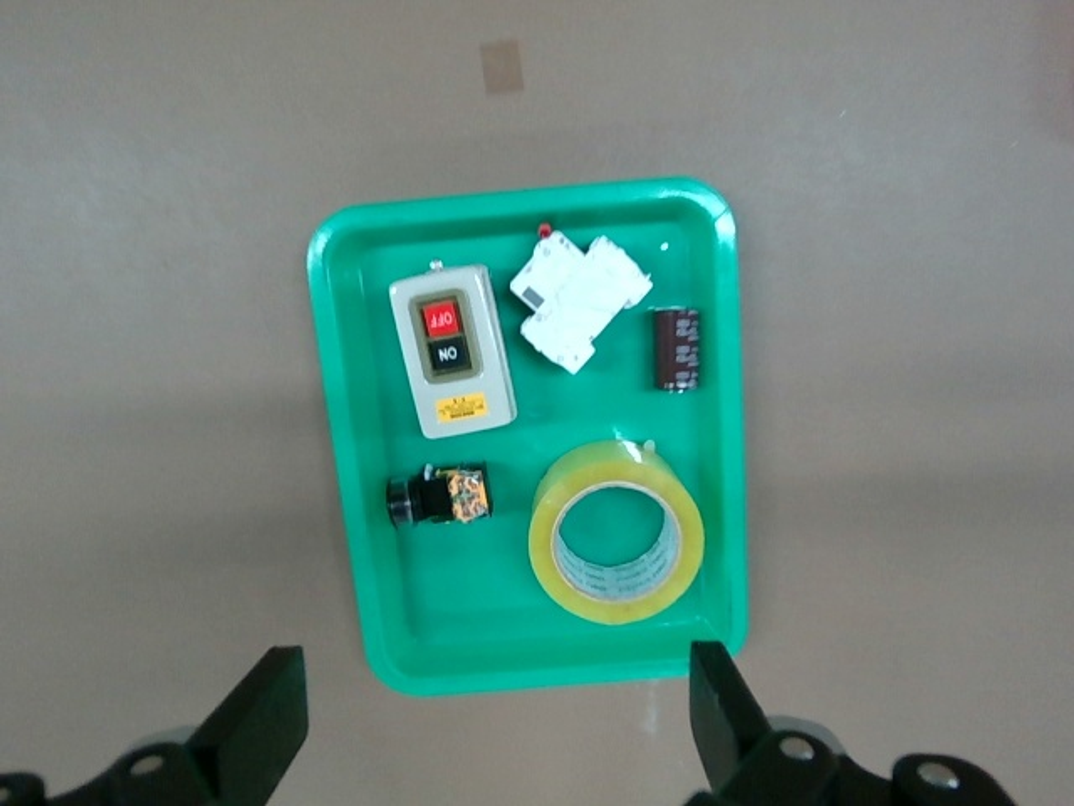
**Estimate depth: the white breaker located at column 576, row 289. Report lengths in millimetres. No need to be exact. Write numbers in words.**
three hundred ninety-two millimetres

**Would a ruler show the green tray as wider than 600 millimetres?**
no

**Estimate the camera's range to the tape located at column 631, row 591. Report lengths in millimetres. No need to be exact. Write numbers in words.**
four hundred twenty-five millimetres

**Looking at the picture, what's the actual width of the tape located at column 631, row 591 in millimetres? No need to be exact. Write numbers in words.**
one hundred eight millimetres

